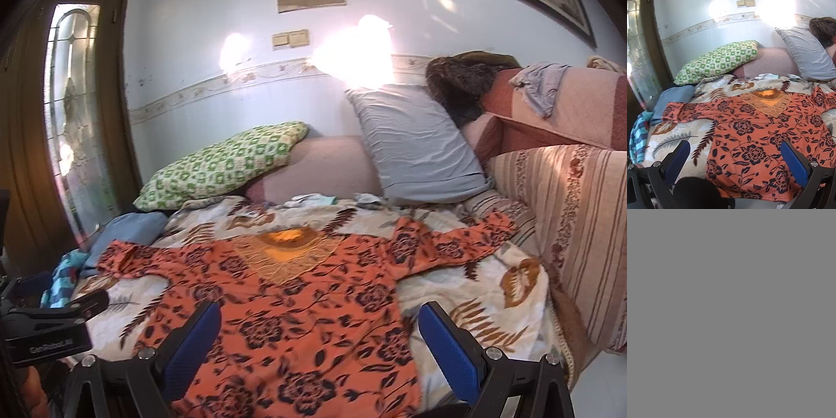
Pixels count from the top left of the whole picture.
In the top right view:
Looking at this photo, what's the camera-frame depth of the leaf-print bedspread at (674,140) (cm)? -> 40.5 centimeters
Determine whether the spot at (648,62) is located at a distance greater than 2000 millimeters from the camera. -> no
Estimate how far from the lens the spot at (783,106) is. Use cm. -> 47.8 centimeters
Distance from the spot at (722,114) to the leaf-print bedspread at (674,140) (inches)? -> 9.9 inches
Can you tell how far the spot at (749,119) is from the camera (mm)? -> 439 millimeters
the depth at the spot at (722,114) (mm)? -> 480 millimeters
